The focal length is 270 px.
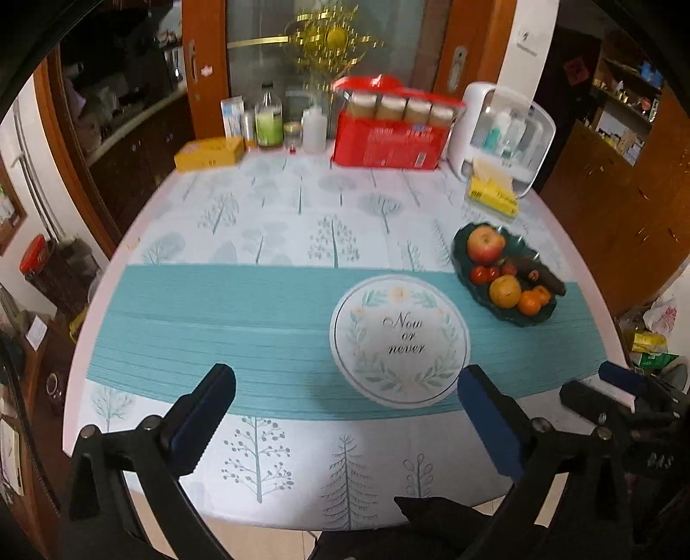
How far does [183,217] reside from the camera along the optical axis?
45.8cm

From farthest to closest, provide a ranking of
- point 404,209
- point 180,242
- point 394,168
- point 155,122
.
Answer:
point 155,122
point 394,168
point 404,209
point 180,242

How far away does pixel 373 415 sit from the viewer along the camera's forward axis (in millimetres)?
289

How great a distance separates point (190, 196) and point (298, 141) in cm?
32.2

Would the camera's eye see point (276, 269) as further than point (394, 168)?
No

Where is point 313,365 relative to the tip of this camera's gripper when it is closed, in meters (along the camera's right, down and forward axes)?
(-0.037, 0.056, 0.190)

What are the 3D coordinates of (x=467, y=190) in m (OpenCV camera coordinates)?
(0.302, -0.248, 0.562)

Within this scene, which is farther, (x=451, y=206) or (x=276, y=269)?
(x=451, y=206)

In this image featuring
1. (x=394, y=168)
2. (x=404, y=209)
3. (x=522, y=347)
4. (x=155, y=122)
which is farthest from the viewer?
(x=155, y=122)

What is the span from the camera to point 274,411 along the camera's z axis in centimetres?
28.1

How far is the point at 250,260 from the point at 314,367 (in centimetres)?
20.3

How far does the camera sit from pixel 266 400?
0.29m

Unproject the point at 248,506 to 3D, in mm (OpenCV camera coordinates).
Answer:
(-107, 241, 210)

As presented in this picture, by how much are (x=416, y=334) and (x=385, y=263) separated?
13.2cm

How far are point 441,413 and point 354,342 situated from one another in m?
0.15

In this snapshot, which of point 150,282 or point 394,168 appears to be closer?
point 150,282

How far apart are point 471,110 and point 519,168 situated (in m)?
0.20

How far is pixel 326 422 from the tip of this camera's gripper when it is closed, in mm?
191

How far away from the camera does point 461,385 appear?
4.20 inches

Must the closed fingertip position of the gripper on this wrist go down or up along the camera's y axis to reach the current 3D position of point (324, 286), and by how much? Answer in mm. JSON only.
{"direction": "up", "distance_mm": 43}

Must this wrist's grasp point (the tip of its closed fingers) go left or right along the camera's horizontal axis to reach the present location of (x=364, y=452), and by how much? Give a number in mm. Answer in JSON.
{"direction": "right", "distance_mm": 24}

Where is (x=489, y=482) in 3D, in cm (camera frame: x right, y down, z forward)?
(18.9, 24.6, 23.7)

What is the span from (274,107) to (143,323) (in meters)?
0.59

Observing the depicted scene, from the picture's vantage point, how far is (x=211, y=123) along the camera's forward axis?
0.62m

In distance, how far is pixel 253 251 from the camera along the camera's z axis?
41.8cm

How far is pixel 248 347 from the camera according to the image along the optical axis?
1.063ft

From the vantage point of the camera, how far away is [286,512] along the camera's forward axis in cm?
21.2
